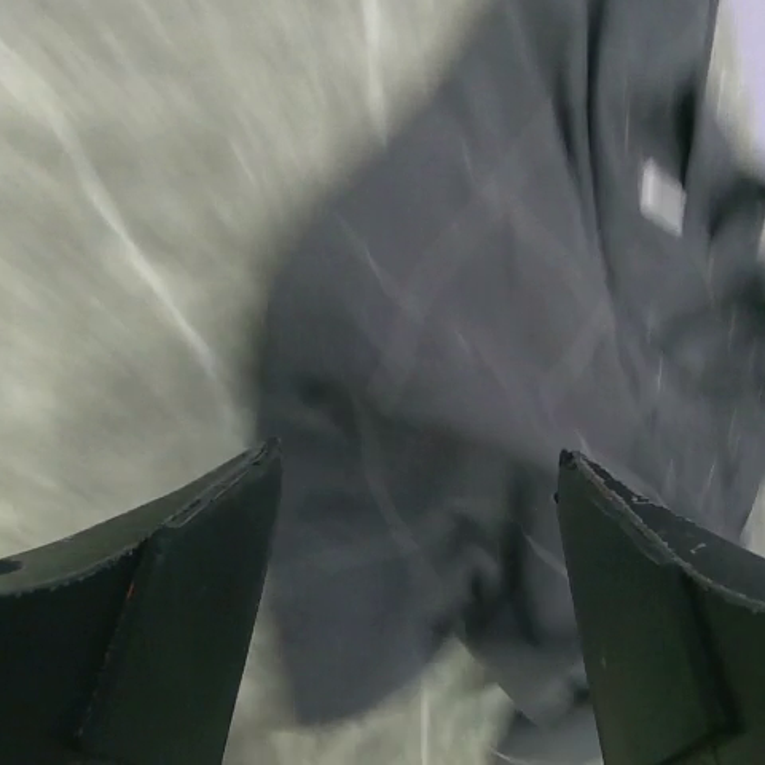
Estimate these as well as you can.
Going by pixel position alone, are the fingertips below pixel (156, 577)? Nope.
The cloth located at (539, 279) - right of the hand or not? Yep.
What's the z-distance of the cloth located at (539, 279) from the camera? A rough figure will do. Roughly 352 mm.
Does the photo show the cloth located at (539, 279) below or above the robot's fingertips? Above.
